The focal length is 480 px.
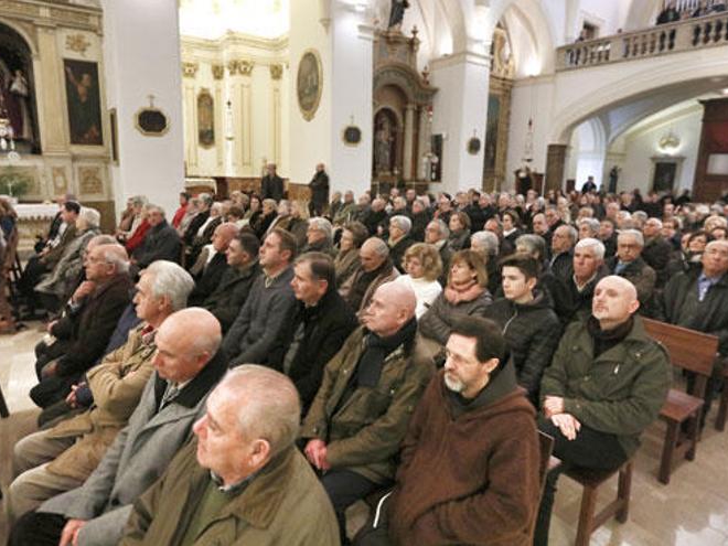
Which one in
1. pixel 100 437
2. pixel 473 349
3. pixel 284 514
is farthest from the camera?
pixel 100 437

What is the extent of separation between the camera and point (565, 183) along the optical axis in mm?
15242

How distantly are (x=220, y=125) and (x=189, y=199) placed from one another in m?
7.06

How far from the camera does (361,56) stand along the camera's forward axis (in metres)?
10.4

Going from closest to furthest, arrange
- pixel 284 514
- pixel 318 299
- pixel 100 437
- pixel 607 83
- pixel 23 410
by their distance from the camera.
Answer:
pixel 284 514, pixel 100 437, pixel 318 299, pixel 23 410, pixel 607 83

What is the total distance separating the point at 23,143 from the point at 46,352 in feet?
27.1

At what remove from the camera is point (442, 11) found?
13.2 metres

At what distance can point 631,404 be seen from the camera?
6.90ft

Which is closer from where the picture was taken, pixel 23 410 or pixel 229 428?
pixel 229 428

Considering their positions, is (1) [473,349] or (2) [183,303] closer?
(1) [473,349]

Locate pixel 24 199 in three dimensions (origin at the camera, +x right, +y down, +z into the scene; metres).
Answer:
(-6.56, -1.43, 9.29)

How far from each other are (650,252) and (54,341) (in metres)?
5.50

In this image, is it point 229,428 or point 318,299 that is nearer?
point 229,428

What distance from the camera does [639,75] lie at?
1207 centimetres

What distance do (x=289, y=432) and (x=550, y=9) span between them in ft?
52.8

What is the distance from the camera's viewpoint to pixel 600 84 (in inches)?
509

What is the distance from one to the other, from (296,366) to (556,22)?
1521 cm

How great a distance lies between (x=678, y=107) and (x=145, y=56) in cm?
1709

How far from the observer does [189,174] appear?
1426 centimetres

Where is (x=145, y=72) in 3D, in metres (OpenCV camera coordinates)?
(-3.82, -3.50, 8.40)

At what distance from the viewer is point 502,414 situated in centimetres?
158

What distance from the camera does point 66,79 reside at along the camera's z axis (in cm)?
927

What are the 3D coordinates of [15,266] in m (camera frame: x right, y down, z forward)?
(-4.53, -0.09, 6.26)
